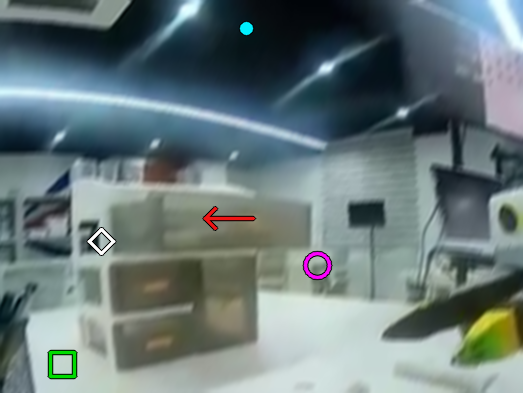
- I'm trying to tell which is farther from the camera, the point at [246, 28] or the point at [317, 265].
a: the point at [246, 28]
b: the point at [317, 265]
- b
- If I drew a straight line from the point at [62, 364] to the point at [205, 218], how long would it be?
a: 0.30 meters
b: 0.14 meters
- a
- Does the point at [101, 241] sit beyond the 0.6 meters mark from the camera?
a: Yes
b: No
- b
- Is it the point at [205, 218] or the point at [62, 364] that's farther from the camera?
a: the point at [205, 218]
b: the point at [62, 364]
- b
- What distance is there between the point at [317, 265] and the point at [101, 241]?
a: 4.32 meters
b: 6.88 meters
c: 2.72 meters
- a
